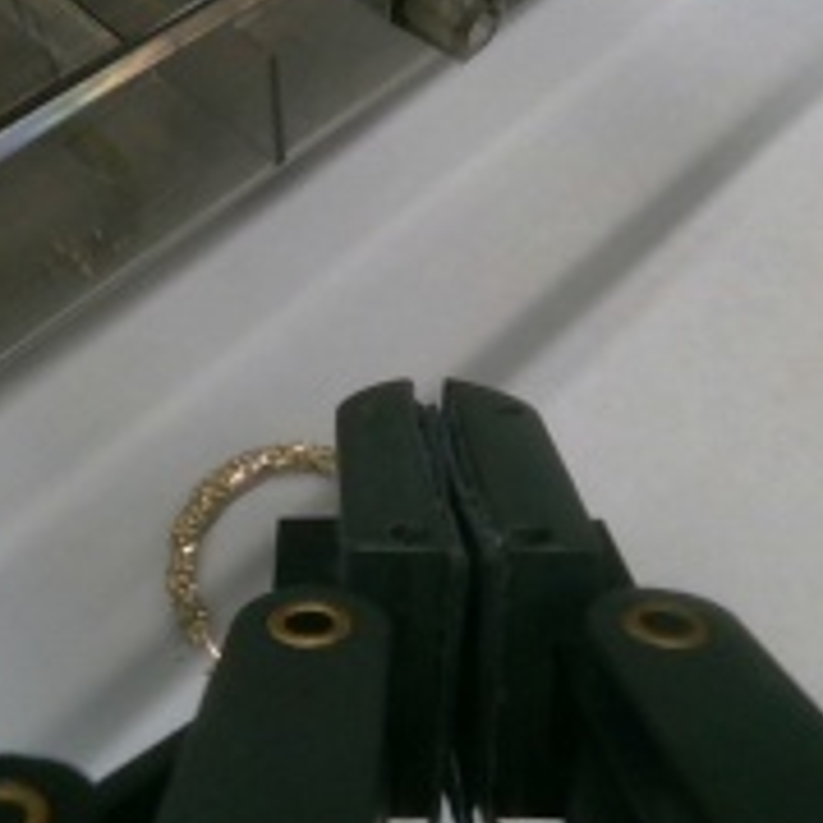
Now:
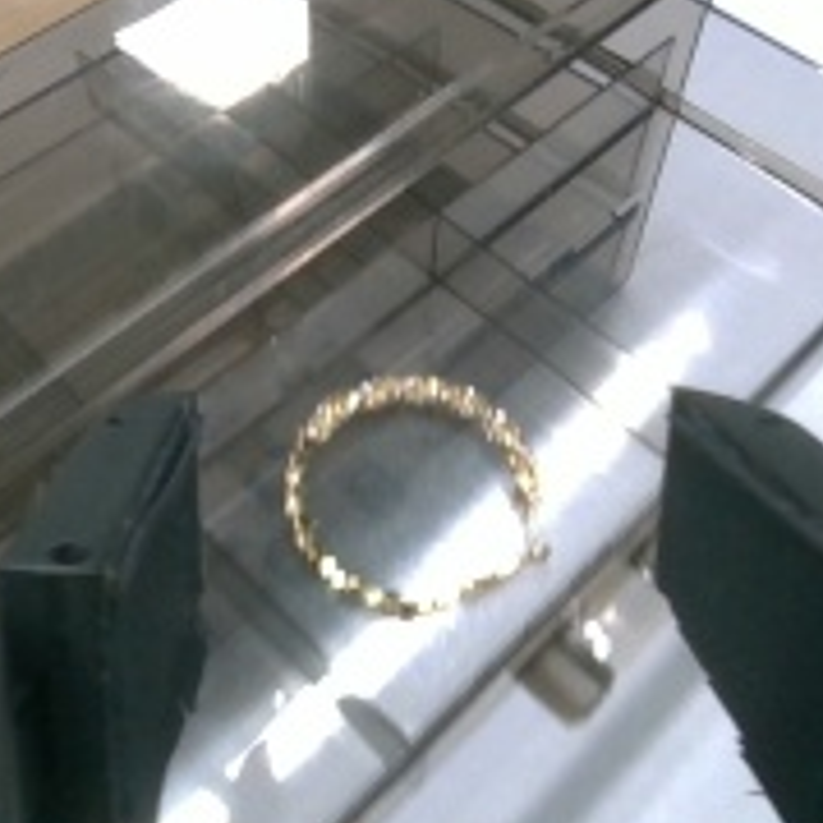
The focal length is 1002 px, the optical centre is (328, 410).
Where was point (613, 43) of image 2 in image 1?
out of view
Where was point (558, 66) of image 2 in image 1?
out of view
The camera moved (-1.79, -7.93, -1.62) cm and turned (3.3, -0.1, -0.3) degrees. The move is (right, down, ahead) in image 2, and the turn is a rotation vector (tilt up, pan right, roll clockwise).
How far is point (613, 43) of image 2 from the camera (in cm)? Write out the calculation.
In image 1: out of view, so can't triangulate
Depth by eye ≈ 18.9 cm
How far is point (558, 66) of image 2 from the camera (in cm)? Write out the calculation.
In image 1: out of view, so can't triangulate
Depth by eye ≈ 18.1 cm
